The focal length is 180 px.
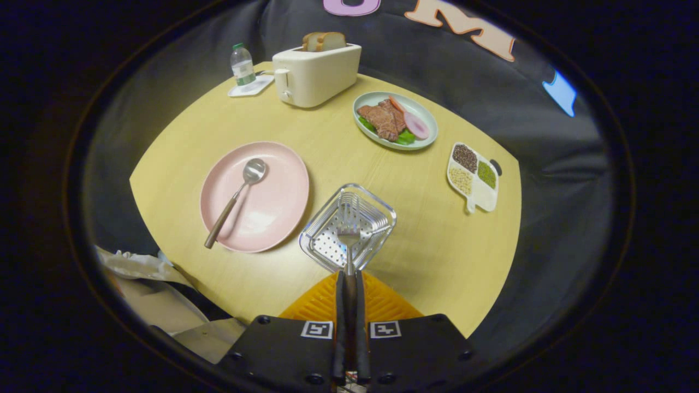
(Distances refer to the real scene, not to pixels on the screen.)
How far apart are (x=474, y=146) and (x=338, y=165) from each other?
37.6 cm

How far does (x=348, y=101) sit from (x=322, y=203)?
1.024 ft

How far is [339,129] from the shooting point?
0.348 m

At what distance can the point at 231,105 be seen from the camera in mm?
351

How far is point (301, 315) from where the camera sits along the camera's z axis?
7.6cm

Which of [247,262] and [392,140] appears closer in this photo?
[247,262]

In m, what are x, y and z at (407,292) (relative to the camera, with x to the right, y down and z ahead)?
(0.090, 0.170, 0.253)

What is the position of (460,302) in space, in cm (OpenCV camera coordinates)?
(20.9, 22.3, 25.0)

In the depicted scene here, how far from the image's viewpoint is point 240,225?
255 mm

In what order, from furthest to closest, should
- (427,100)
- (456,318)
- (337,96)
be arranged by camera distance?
(427,100), (337,96), (456,318)

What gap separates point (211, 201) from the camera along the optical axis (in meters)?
0.250

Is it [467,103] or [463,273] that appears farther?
[467,103]

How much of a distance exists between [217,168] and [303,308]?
1.028 ft

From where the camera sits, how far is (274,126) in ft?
1.091

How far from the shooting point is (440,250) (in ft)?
0.928

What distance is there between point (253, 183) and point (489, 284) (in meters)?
0.535

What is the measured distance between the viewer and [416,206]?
12.08 inches
